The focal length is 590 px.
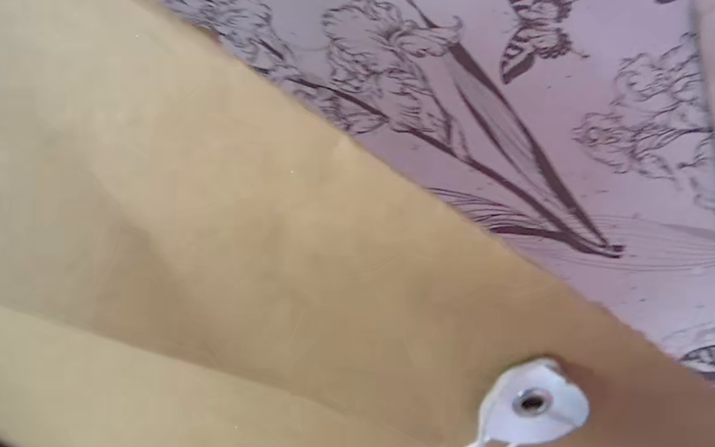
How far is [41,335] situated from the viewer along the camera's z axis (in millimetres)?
121

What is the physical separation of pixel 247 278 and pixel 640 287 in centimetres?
34.7

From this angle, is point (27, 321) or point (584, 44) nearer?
point (27, 321)

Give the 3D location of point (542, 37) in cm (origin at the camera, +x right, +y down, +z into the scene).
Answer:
(14.2, -13.3, 43.5)

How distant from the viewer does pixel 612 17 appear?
43.1 centimetres

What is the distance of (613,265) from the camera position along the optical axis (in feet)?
1.267

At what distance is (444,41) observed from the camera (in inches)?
17.61

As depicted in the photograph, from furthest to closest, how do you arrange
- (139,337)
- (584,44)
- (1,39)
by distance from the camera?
1. (584,44)
2. (139,337)
3. (1,39)

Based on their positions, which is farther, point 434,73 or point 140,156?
point 434,73

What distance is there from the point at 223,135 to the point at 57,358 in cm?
6.2

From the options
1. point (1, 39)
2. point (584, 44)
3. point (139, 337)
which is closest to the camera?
point (1, 39)

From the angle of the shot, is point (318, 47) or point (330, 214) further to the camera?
point (318, 47)

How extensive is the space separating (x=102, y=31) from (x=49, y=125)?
0.050 ft

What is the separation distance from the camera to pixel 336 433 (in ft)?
0.435

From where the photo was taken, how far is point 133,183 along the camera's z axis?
0.094 m

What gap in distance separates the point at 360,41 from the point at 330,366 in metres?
0.377

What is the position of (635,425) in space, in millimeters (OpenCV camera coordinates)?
(62, 41, 124)

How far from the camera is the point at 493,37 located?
442mm

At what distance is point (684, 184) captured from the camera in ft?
1.282

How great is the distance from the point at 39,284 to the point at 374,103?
1.178 feet

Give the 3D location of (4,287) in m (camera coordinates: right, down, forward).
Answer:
(-0.054, 0.009, 0.102)

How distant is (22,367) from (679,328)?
370mm

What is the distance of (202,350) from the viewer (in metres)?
0.111
